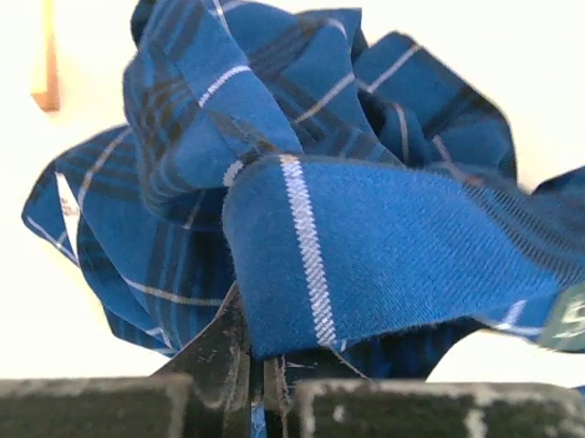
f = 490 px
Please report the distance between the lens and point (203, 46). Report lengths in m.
Close to 0.163 meters.

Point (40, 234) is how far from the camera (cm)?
Point (40, 234) sits about 29.7 centimeters away.

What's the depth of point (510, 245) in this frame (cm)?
10.1 centimeters from the camera.

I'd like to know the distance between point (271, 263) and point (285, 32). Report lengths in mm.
Best guess: 223 millimeters.

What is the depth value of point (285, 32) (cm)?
28.5 centimeters.

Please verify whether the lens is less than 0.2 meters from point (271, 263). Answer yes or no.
Yes.

